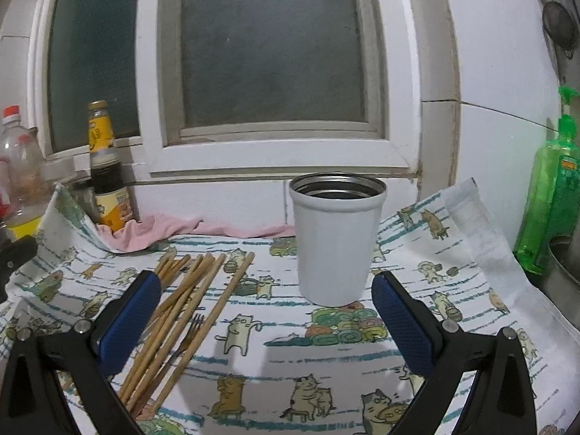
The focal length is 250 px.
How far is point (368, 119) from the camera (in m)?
0.326
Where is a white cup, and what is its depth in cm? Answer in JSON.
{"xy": [337, 209], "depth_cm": 17.8}
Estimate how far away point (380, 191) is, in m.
0.204
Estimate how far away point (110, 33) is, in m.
0.324
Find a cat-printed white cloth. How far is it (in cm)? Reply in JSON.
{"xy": [285, 374], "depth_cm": 15.7}
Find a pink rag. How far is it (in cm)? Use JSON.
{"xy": [136, 234], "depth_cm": 32.7}
